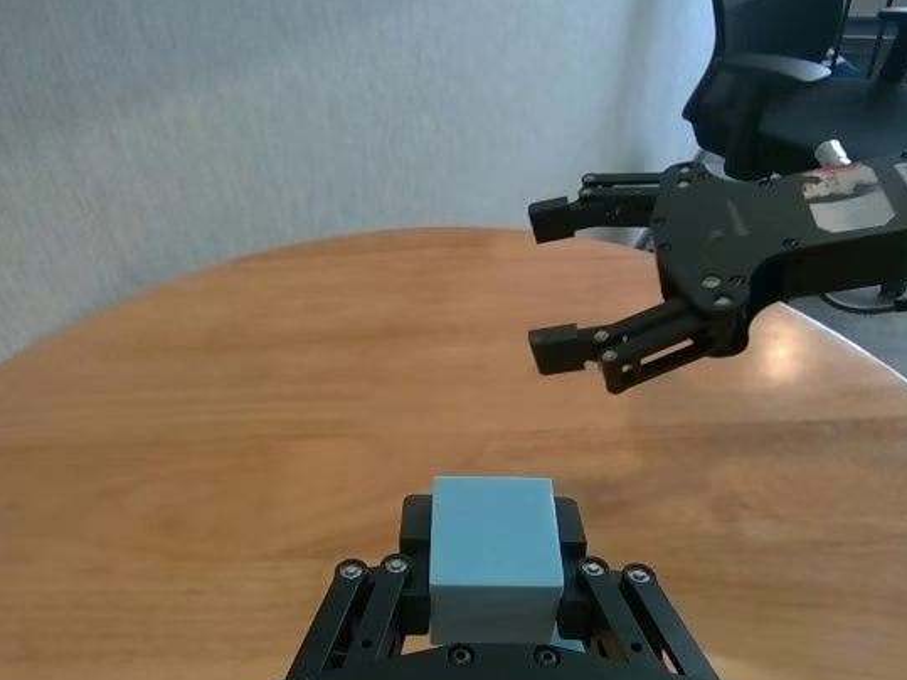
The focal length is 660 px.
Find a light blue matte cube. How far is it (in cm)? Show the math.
Pixel: (495, 546)
Opposite edges: (431, 560), (561, 560)
Span in pixels = 561 - 431 = 130 px
True span ≈ 2.8 cm
Distance = focal length × true span / span in pixels = 660 × 2.8 / 130 = 14.2 cm
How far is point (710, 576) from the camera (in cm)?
27.3
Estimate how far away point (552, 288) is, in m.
0.451
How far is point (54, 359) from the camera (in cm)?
43.1
